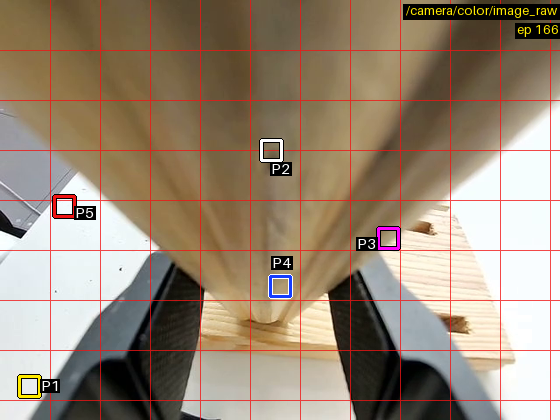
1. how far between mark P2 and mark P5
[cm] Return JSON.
{"value_cm": 22.8}
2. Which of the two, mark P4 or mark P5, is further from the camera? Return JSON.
{"value": "mark P5"}
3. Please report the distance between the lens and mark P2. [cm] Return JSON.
{"value_cm": 4.3}
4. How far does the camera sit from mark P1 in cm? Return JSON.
{"value_cm": 14.2}
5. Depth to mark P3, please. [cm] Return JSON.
{"value_cm": 6.3}
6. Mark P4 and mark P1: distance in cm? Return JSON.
{"value_cm": 17.0}
